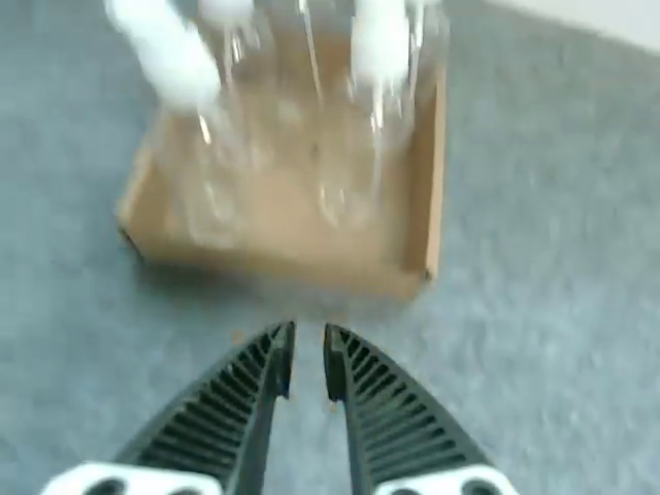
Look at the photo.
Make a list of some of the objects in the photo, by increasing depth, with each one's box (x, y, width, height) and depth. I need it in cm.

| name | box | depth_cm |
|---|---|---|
| brown cardboard box | [118, 37, 326, 262] | 26.7 |
| clear plastic spray bottle | [321, 0, 91, 228] | 30.8 |

